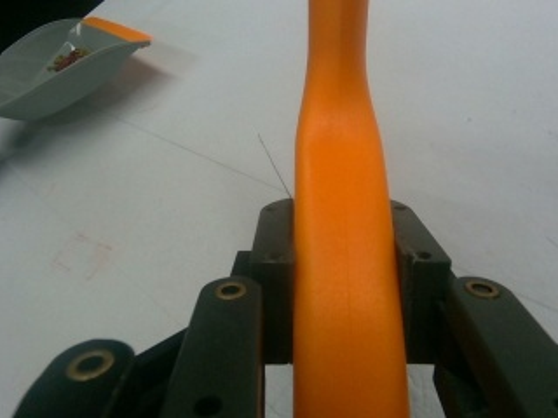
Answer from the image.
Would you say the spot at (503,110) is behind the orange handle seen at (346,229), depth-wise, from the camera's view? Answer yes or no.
Yes.
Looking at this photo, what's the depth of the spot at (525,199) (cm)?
Approximately 16.7 cm.
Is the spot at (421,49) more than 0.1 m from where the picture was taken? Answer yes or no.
Yes.
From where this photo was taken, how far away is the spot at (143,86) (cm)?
Somewhere near 35.9 cm.
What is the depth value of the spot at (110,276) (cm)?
I'd estimate 23.8 cm.
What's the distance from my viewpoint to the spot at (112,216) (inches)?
Maybe 10.6 in.
